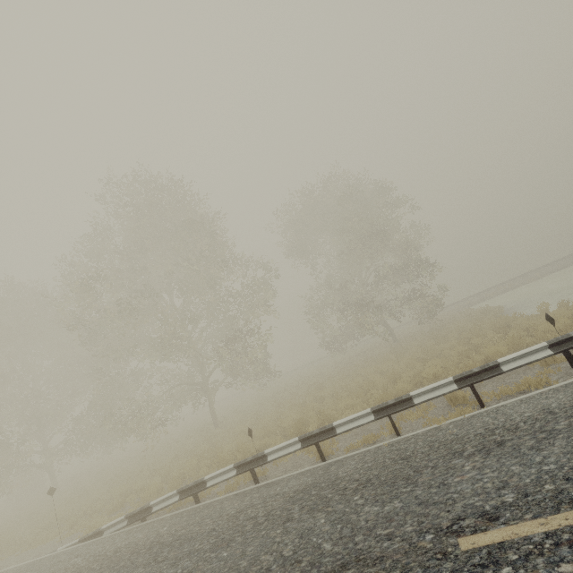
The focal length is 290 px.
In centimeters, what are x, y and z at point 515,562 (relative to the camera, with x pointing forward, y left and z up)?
(268, -214, -258)

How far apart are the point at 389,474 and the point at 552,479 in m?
2.39

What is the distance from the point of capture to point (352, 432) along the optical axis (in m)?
8.69

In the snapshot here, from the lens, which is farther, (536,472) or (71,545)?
(71,545)

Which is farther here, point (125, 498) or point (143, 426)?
point (143, 426)

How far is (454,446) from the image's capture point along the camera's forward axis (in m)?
5.13

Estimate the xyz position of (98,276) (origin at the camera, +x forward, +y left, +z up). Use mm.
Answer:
(15070, 9866, 542)

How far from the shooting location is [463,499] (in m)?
3.73

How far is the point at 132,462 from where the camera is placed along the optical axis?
20750 mm

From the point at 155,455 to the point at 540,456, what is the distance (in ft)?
68.7

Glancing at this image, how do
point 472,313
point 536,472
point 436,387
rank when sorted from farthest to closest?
point 472,313, point 436,387, point 536,472

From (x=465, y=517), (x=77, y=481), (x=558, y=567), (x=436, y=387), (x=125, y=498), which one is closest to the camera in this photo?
(x=558, y=567)

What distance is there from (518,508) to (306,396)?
46.5 feet

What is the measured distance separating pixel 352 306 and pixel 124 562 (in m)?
18.7

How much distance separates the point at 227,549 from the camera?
16.0 ft

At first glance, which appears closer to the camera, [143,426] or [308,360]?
[143,426]

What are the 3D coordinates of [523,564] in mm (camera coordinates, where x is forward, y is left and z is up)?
(2631, -2175, -2553)

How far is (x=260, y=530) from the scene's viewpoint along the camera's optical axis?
505 centimetres

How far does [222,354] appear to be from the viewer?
18938 millimetres

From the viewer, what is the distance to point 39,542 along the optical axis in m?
11.1

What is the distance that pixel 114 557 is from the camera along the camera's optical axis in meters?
6.56
